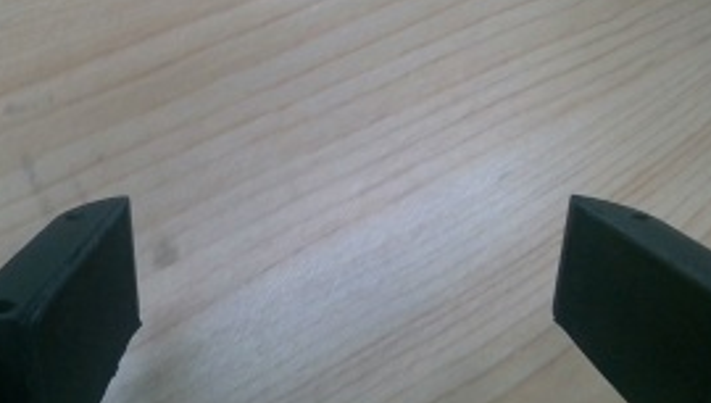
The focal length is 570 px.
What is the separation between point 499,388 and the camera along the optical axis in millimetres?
129

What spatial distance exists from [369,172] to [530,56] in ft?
0.208

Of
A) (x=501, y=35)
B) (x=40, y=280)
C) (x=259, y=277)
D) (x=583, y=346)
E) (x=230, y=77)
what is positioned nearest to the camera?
(x=40, y=280)

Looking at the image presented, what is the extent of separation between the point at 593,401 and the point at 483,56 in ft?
0.311

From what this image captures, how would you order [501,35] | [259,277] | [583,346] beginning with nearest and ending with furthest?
[583,346]
[259,277]
[501,35]

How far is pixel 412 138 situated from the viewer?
6.04 inches

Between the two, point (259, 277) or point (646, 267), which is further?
point (259, 277)

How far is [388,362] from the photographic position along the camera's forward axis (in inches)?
5.01

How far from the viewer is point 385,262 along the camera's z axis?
137 millimetres

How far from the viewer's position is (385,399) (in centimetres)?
12.4

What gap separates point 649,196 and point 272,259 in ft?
0.327

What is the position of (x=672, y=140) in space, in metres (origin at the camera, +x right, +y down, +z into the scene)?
(0.086, -0.017, 0.167)

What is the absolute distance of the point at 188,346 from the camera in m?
0.121

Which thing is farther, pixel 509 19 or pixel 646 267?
pixel 509 19

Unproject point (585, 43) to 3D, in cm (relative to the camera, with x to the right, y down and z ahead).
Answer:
(6.8, -4.7, 17.8)

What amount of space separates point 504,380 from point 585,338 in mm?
38

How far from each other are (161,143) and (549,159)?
10.1cm

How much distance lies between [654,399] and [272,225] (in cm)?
8.4

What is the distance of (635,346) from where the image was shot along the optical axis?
0.085 m

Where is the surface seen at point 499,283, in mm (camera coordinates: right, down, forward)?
(33, 19, 140)

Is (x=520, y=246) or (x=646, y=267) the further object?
(x=520, y=246)

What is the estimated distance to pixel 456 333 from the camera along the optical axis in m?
0.133

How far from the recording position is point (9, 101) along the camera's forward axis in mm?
138
